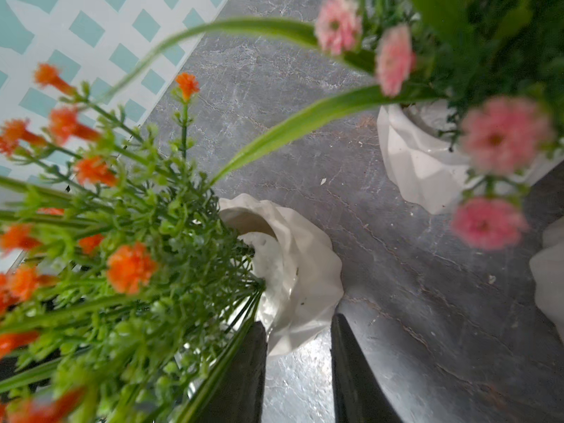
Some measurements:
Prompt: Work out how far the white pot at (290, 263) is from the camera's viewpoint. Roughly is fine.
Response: 11 cm

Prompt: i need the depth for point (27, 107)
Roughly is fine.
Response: 34 cm

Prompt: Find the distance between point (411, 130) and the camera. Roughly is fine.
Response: 10 cm

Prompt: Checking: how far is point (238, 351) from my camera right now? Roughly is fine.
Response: 8 cm

